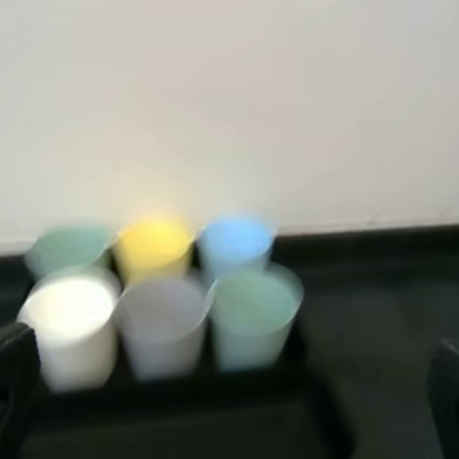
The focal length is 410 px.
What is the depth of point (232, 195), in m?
0.464
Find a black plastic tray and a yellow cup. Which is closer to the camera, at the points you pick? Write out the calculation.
Black plastic tray: at (259, 413), depth ≈ 36.7 cm
Yellow cup: at (153, 242), depth ≈ 45.3 cm
Depths: 36.7 < 45.3
Answer: black plastic tray
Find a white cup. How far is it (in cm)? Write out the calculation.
Position in the image: (69, 306)
Opposite edges: (62, 275), (83, 388)
Span in the image = √((83 − 62)² + (388 − 275)²) = 115 px
True span ≈ 10.1 cm
Distance = focal length × true span / span in the image = 410 × 10.1 / 115 = 36.0 cm
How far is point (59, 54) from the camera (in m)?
0.367
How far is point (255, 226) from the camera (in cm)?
46.7
